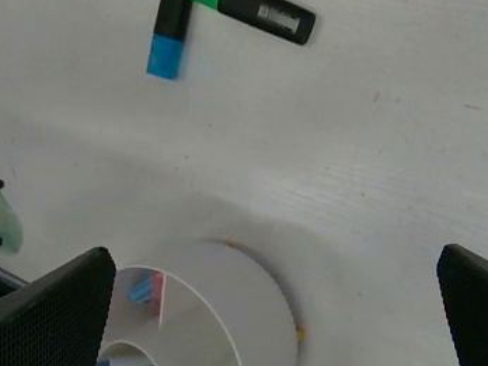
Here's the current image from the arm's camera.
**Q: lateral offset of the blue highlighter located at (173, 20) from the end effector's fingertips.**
3.3 in to the left

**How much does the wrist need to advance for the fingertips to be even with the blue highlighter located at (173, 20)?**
11.2 in

